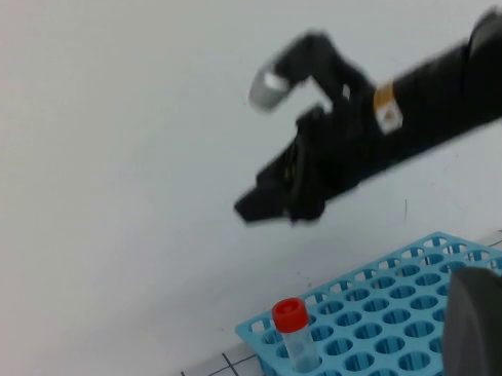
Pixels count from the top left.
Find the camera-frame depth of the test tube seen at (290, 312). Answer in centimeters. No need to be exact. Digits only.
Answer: 53
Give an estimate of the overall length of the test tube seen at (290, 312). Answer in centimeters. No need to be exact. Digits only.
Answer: 6
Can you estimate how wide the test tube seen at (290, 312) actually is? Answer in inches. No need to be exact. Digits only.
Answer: 1
